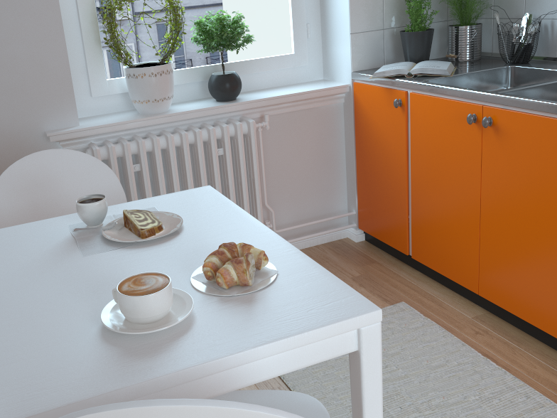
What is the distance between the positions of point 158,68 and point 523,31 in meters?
1.60

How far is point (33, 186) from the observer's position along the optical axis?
1882 millimetres

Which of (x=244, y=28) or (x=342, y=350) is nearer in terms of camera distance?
(x=342, y=350)

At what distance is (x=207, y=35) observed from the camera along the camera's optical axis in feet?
8.99

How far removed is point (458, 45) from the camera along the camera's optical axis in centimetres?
298

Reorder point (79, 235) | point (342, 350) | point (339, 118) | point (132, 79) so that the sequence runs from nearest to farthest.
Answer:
point (342, 350) < point (79, 235) < point (132, 79) < point (339, 118)

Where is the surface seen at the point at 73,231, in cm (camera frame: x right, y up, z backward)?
(-50, -5, -150)

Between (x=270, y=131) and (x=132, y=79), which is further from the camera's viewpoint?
(x=270, y=131)

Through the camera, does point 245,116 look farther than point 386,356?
Yes

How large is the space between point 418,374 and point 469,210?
0.67 m

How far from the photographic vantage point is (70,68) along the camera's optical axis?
8.77 feet

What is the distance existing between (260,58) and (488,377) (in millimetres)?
1729

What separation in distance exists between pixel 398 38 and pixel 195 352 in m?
2.43

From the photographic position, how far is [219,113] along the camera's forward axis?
110 inches

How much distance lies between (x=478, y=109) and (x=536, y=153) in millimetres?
286

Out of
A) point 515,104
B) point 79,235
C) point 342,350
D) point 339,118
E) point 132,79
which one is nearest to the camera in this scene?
point 342,350

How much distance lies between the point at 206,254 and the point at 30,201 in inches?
32.7

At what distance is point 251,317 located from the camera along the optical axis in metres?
1.06

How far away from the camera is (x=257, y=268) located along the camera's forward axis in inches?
48.0

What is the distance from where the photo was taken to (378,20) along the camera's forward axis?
9.76ft

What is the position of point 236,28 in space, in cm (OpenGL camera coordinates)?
(-18, 80, -275)

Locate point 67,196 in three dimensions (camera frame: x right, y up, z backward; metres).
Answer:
(-0.66, 0.04, -1.94)

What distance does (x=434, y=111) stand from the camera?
2.52 m
